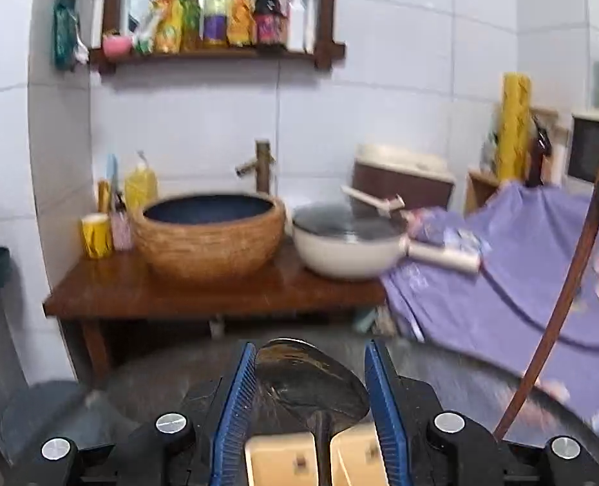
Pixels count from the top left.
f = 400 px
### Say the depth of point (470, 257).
Depth: 828 mm.

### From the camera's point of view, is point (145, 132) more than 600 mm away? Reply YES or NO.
YES.

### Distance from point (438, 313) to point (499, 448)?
Estimated: 850 mm.

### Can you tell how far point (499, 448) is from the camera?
Approximately 64 mm.

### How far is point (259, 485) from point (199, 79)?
It's about 1124 mm.

